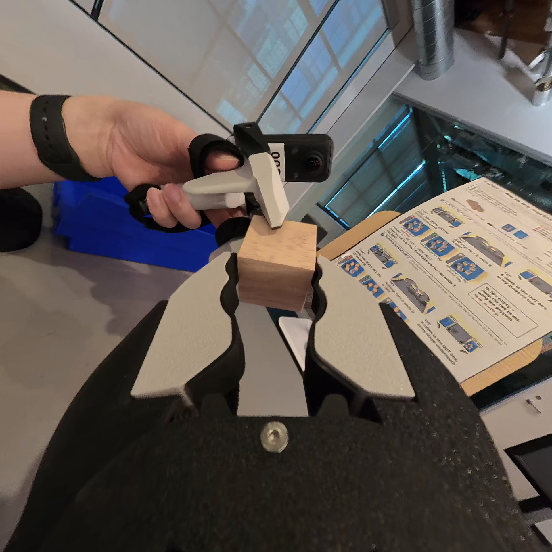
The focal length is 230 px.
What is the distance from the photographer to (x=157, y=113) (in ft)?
0.590

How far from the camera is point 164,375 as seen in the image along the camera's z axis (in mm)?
64

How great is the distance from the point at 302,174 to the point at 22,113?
239 millimetres

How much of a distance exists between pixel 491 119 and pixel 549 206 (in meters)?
1.877

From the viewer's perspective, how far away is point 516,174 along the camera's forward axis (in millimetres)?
2986

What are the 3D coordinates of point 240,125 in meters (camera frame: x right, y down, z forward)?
(-0.025, -0.108, 0.166)

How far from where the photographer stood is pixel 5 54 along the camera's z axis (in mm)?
1646

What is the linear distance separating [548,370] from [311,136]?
431.8 cm

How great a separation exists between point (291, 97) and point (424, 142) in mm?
2942

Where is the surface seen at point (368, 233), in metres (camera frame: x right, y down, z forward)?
(0.193, -0.089, 0.485)

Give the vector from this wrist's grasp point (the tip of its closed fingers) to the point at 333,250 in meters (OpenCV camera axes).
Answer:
(0.125, -0.044, 0.356)

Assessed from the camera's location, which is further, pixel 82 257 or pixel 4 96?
pixel 82 257

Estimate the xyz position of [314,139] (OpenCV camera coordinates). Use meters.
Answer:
(0.038, -0.133, 0.225)

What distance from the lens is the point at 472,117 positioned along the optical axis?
2344 mm

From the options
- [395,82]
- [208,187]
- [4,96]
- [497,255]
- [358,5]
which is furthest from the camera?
[395,82]

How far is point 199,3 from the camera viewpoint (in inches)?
75.78

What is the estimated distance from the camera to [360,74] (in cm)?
289.5

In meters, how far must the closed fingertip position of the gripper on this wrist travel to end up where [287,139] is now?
0.150

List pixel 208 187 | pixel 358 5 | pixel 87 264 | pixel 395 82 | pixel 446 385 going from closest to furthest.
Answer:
pixel 446 385
pixel 208 187
pixel 87 264
pixel 358 5
pixel 395 82

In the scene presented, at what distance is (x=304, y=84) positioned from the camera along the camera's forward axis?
275.3 centimetres

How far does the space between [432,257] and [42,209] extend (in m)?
0.623

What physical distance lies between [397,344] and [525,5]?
3.864 metres

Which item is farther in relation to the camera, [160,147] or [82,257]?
[82,257]

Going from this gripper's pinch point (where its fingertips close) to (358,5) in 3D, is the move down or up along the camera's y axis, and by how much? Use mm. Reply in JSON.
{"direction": "up", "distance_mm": 2824}

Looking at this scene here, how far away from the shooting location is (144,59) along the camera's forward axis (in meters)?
2.005

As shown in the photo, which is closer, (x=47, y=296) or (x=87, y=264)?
(x=47, y=296)

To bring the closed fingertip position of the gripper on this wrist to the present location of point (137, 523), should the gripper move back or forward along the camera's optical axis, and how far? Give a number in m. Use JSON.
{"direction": "back", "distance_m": 0.105}
